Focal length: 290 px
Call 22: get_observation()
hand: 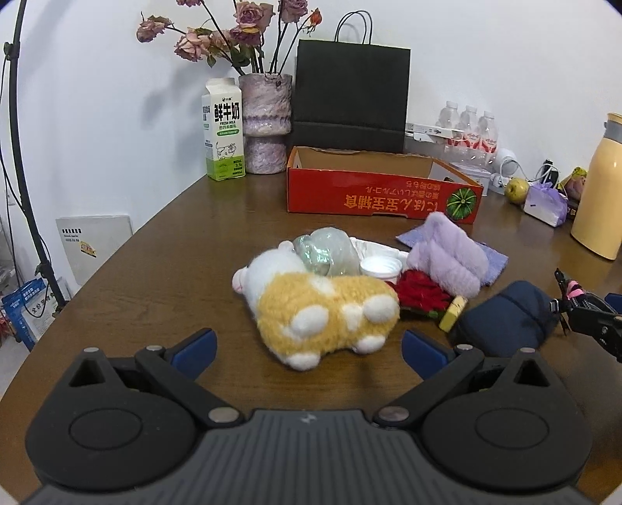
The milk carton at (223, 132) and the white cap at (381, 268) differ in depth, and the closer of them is the white cap.
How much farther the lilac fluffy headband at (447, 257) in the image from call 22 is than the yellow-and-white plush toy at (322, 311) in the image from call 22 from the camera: 1.8 inches.
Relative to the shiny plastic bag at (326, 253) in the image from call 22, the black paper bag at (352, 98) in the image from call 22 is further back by 12.4 inches.
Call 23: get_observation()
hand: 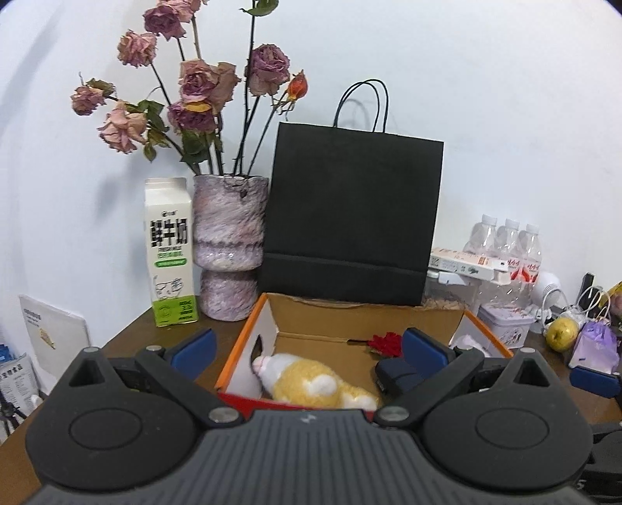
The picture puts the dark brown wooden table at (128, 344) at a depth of 14.1 inches.
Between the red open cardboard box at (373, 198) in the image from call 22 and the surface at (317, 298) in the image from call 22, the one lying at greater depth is the red open cardboard box at (373, 198) in the image from call 22.
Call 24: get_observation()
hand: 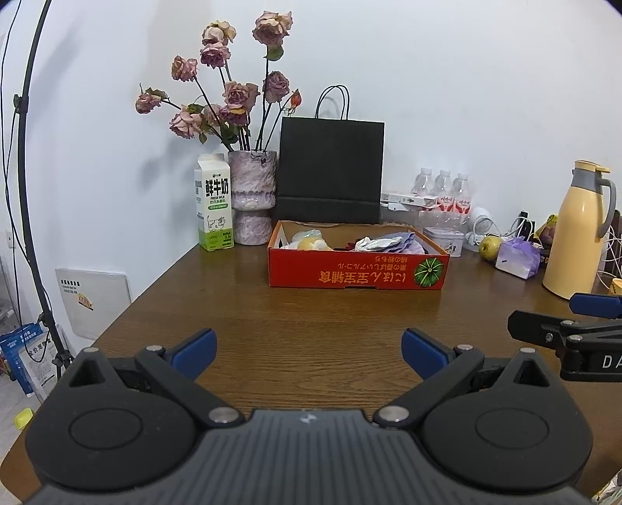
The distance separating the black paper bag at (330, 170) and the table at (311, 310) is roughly 15.0 inches.
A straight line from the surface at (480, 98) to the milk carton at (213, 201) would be 33.4 inches long.
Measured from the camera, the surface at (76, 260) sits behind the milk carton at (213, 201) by 8.7 inches.
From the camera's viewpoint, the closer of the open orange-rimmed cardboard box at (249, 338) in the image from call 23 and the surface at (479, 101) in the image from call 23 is the open orange-rimmed cardboard box at (249, 338) in the image from call 23.
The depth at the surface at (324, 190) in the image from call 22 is 16.7 inches.
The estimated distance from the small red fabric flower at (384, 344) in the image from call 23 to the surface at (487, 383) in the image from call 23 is 12.6 inches.
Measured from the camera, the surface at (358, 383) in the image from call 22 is 7.3 inches away.
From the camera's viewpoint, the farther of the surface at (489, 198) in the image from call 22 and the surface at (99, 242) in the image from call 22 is the surface at (99, 242) in the image from call 22.
